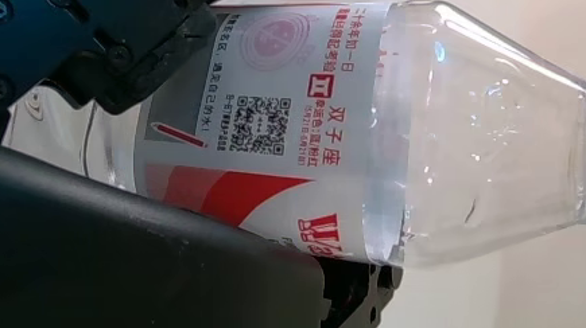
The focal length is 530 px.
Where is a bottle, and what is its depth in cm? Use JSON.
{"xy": [478, 149], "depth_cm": 8.9}
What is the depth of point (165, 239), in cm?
6.5
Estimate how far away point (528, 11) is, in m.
0.846
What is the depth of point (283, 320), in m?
0.082
